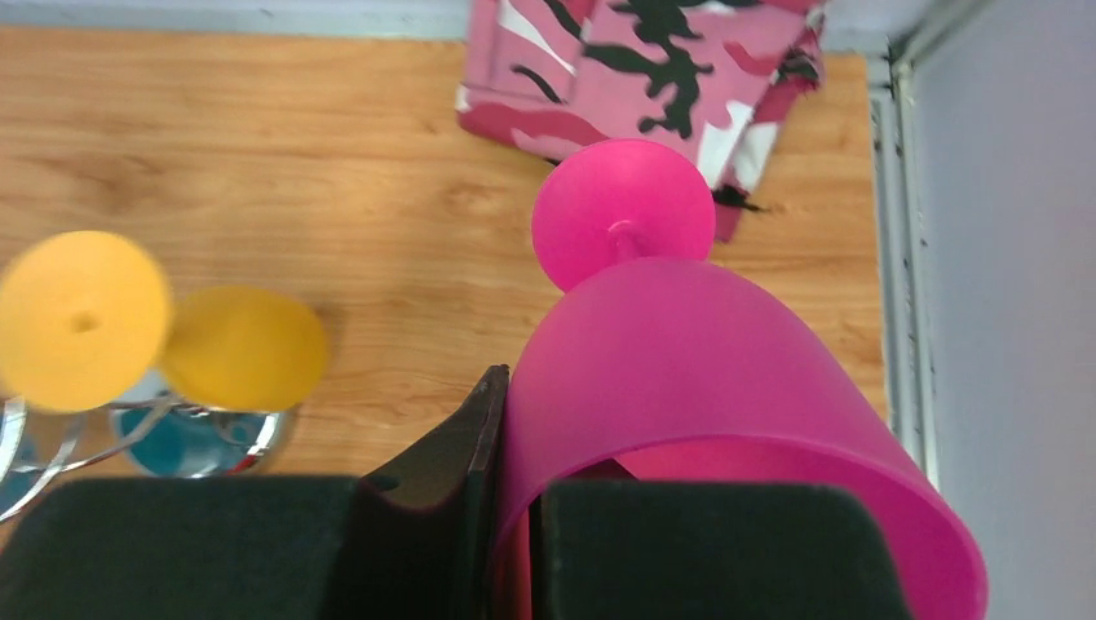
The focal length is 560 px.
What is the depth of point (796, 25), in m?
0.41
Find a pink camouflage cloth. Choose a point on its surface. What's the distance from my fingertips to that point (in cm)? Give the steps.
Where the fingertips would meet: at (520, 379), depth ≈ 14.9 cm
Pink camouflage cloth: at (683, 74), depth ≈ 41.6 cm
Forward = object depth − fingertip depth = 41.6 − 14.9 = 26.7 cm
Right of the fingertips ≈ 11.1 cm
Down from the fingertips ≈ -19.4 cm
Distance = √(forward² + right² + down²) = √(26.7² + 11.1² + (-19.4)²) = 34.8 cm
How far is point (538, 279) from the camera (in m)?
0.47
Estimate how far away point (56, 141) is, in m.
0.50
